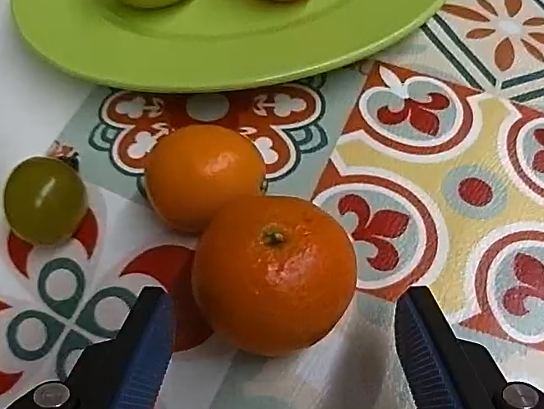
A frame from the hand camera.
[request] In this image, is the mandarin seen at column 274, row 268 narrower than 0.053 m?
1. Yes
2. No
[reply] 1
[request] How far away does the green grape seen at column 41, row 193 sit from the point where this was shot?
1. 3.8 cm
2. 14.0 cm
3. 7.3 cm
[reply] 2
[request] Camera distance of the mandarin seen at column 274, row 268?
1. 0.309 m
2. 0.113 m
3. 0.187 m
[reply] 2
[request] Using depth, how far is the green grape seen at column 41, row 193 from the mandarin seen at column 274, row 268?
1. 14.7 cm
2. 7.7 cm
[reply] 2
